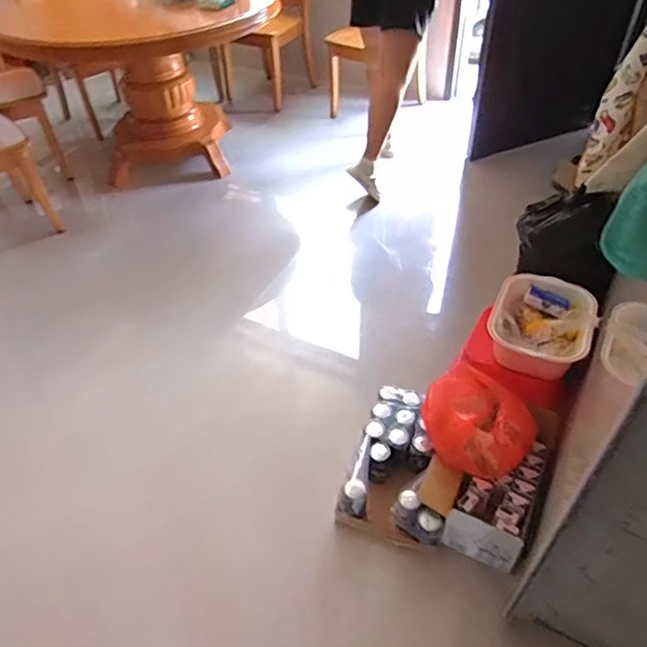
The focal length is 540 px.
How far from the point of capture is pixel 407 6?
6.396ft

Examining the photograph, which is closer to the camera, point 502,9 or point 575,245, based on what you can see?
point 575,245

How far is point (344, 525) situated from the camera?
137.9cm

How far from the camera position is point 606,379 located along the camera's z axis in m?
1.204

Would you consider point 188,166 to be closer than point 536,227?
No

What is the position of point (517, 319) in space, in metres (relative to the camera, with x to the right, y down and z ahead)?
(0.495, -0.010, 1.372)

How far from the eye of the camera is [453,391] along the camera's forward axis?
4.225ft

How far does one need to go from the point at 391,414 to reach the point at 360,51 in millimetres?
1793

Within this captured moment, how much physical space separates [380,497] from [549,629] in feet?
1.523

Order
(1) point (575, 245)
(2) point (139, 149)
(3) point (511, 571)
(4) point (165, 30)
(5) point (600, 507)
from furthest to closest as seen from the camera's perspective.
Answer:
1. (2) point (139, 149)
2. (4) point (165, 30)
3. (1) point (575, 245)
4. (3) point (511, 571)
5. (5) point (600, 507)

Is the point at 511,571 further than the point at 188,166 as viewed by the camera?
No

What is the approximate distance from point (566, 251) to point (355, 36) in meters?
1.606

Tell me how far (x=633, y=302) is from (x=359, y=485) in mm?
795

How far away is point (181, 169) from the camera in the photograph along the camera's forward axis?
2.573m

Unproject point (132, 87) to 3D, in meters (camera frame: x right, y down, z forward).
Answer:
(-0.879, -1.087, 2.482)

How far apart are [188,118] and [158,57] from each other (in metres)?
0.301

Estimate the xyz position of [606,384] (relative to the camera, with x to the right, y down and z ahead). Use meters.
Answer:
(0.635, 0.136, 1.207)

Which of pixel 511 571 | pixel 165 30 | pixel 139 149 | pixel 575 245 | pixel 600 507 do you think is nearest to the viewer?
pixel 600 507

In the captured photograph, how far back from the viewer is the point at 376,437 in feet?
4.678

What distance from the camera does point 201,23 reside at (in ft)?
6.988

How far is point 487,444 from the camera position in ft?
4.181

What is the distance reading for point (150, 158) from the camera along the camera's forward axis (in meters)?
2.520

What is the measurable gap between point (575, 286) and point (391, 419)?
59.3cm
